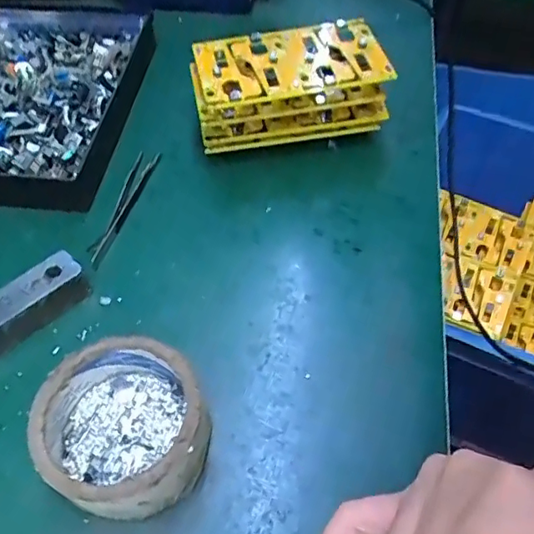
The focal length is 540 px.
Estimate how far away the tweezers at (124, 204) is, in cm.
41.6
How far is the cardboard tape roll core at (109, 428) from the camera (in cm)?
29.0
